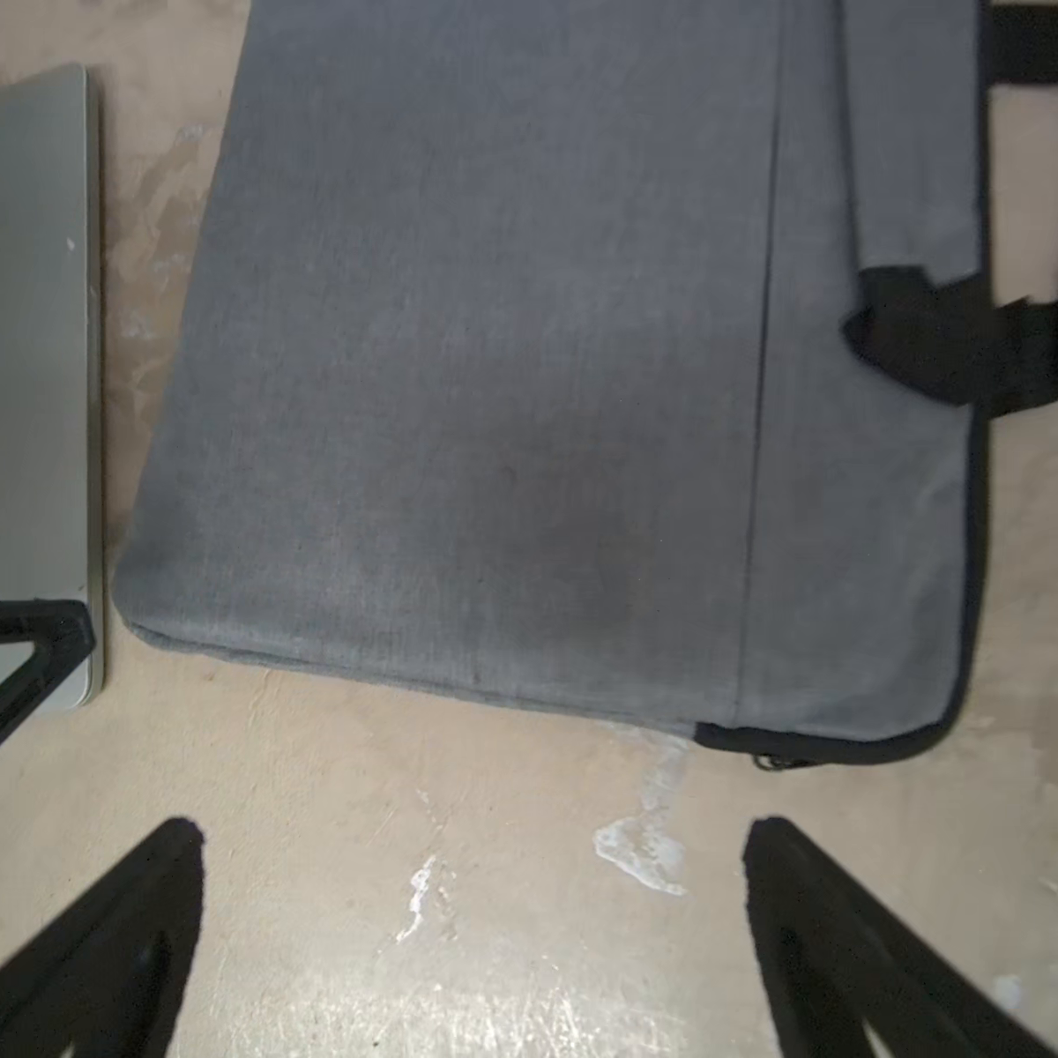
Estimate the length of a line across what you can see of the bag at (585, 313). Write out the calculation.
Real size ≈ 33.4 cm
Opposite edges: (200, 240), (1050, 401)
Size in pixels = √((1050 − 200)² + (401 − 240)²) = 865 px
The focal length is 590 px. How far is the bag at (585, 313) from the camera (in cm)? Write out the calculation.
Depth = focal length × real size ÷ size in pixels = 590 × 33.4 ÷ 865 = 22.8 cm
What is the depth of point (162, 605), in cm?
23.5
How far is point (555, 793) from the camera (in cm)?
22.3
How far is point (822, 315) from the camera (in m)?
0.204
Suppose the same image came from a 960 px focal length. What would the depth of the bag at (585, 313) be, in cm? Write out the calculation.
Depth = focal length × real size ÷ size in pixels = 960 × 33.4 ÷ 865 = 37.1 cm
